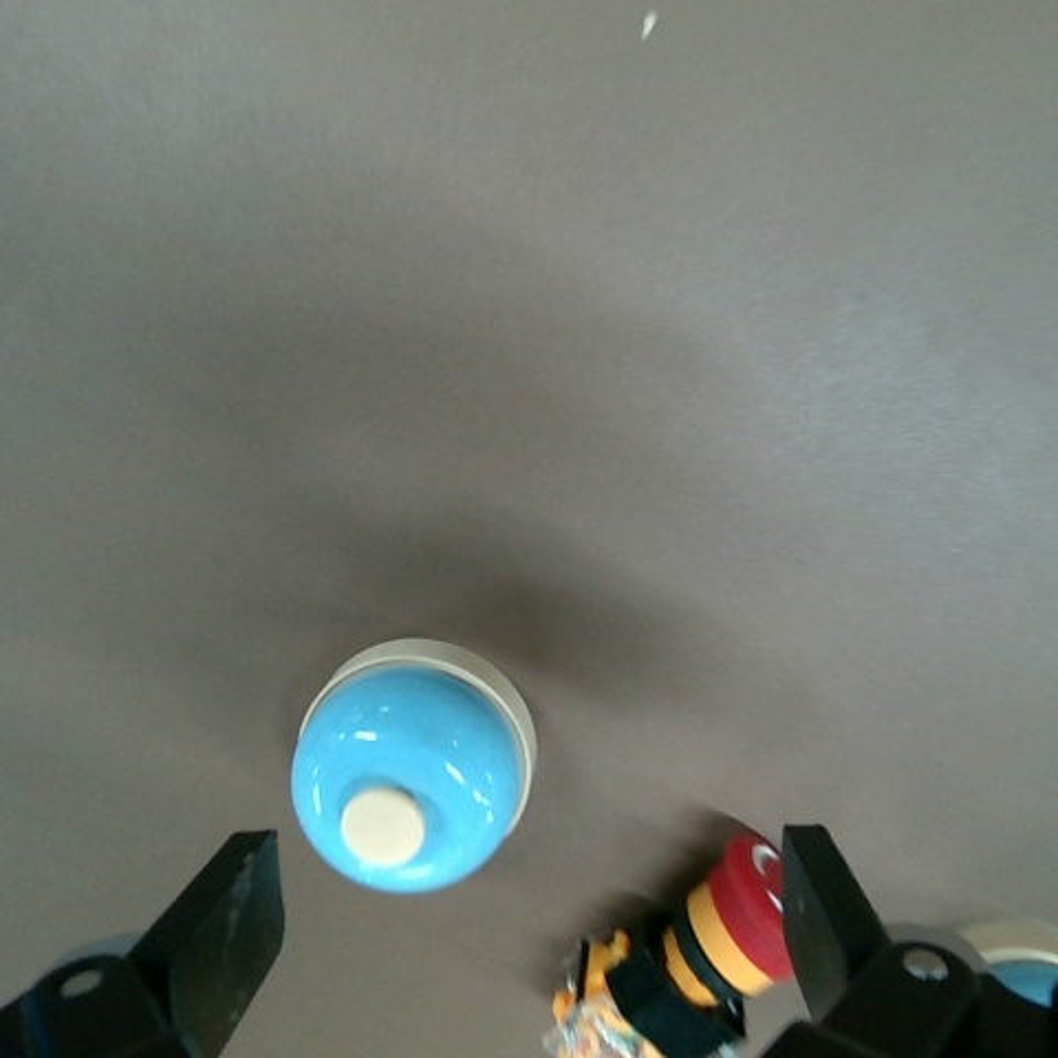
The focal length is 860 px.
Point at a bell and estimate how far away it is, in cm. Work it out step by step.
Location: (413, 765)
Edge pixels: (337, 871), (486, 663)
Size in pixels = sqrt((486 - 337)^2 + (871 - 663)^2) = 256 px
Actual size: about 6.2 cm
Depth = focal length * actual size / size in pixels = 860 * 6.2 / 256 = 20.8 cm
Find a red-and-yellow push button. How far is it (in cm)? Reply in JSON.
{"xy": [726, 937], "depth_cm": 21.5}
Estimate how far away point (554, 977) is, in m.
0.25
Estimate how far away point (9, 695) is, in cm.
24.2
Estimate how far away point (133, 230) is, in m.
0.21
